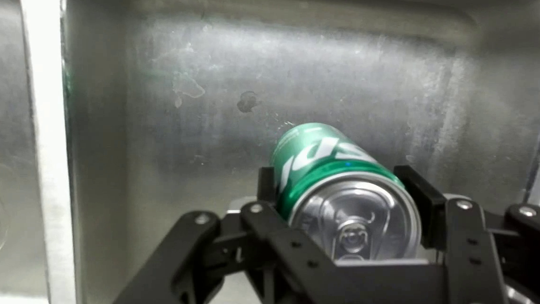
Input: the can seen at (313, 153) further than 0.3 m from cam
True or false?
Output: false
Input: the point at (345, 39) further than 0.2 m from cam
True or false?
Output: true
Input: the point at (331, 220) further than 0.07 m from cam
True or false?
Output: true
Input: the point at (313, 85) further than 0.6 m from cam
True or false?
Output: false
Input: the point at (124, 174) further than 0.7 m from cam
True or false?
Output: false
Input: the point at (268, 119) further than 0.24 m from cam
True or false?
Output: true
